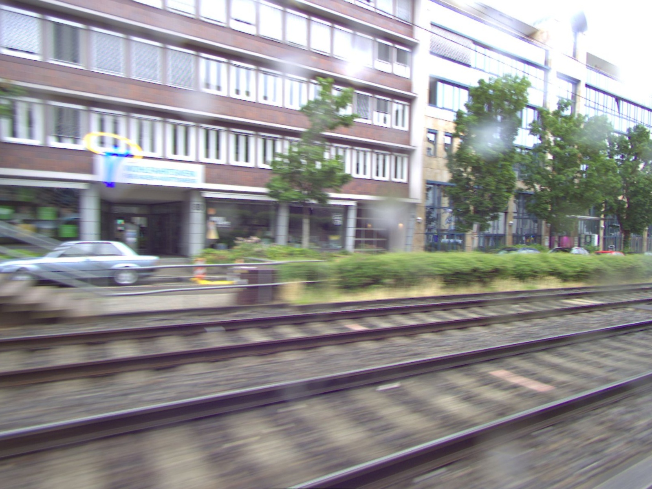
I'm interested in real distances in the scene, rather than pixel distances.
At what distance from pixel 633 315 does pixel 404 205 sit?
18111 mm

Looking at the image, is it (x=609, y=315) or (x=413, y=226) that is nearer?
(x=609, y=315)

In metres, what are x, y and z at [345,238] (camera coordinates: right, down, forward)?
(1.17, -0.35, 23.98)

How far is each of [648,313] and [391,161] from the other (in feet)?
60.7

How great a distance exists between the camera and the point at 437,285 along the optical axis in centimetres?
1097

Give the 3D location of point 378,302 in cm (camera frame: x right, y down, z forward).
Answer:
(122, 131, 939)

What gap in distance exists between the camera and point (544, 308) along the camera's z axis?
9127 millimetres

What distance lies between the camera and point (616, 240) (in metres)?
42.9

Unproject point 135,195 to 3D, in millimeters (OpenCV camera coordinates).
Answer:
(-9899, -2430, 20507)

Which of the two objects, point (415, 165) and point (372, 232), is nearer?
point (415, 165)

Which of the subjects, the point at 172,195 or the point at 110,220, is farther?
the point at 110,220

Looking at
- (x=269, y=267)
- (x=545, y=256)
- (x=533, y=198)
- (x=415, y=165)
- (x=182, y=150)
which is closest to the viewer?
(x=269, y=267)

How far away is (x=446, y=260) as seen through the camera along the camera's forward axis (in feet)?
38.5

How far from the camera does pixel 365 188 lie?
2464 cm

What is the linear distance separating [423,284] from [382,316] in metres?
3.23

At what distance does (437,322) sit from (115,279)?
10.1 meters

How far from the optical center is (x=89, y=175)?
52.9 ft

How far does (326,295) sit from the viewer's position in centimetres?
907

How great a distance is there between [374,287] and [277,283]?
2.47 meters

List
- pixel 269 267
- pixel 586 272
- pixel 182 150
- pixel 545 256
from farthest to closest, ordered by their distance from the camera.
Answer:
pixel 182 150
pixel 586 272
pixel 545 256
pixel 269 267

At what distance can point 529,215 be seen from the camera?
3417 cm

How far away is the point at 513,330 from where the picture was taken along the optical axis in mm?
7122

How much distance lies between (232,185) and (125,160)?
4.77 m
